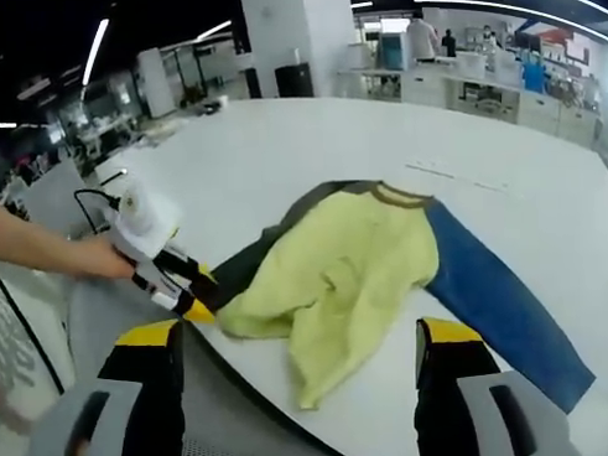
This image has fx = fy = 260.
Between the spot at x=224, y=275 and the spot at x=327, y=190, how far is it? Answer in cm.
26.0 cm
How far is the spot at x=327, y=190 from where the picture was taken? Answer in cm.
52.4 cm
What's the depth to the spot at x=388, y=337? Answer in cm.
29.2 cm
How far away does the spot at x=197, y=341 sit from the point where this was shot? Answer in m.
0.334 m
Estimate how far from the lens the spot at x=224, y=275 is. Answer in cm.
41.6 cm
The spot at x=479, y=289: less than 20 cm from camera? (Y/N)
N
